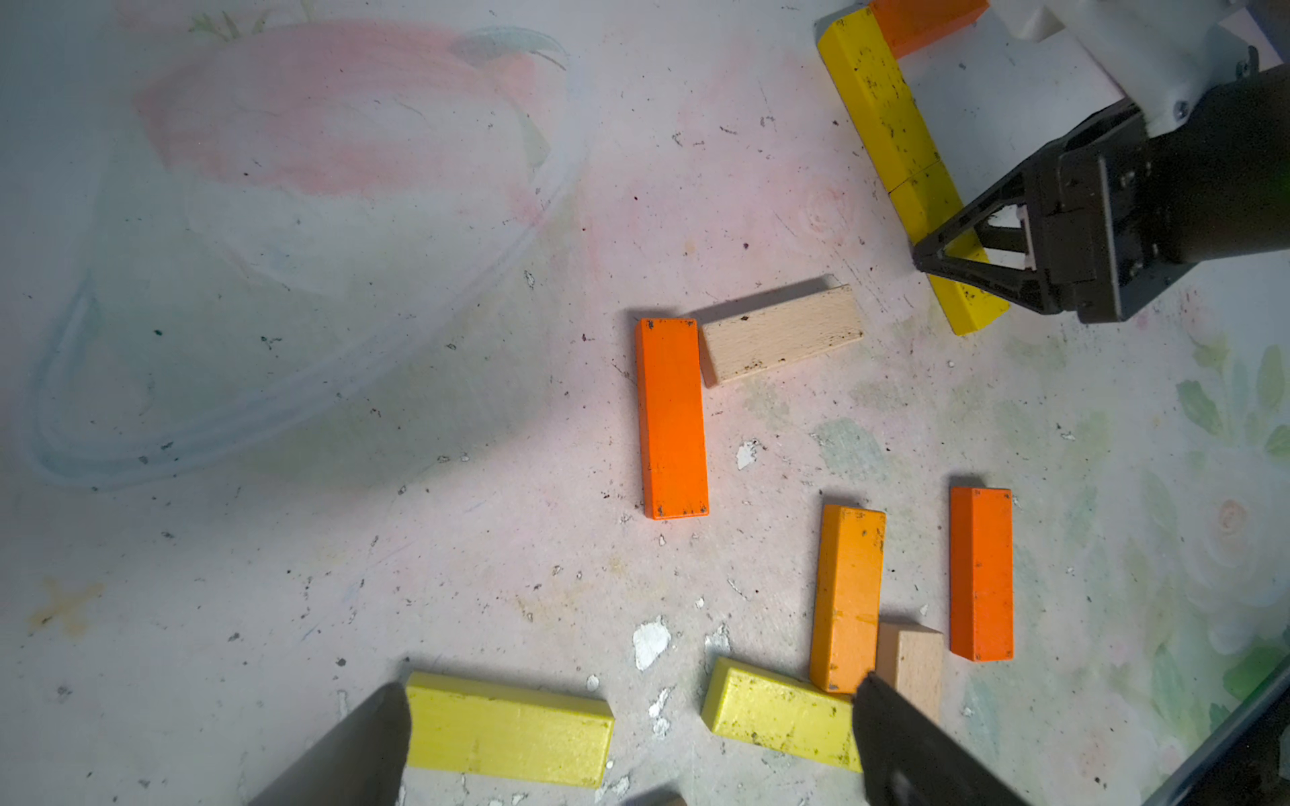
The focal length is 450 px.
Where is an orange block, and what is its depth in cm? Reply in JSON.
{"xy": [669, 381], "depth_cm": 21.2}
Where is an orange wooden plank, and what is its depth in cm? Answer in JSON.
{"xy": [853, 530], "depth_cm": 23.0}
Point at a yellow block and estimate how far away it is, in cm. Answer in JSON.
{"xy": [763, 709], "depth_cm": 21.4}
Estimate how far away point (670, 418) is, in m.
0.212
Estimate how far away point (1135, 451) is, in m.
0.297
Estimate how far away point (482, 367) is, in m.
0.207
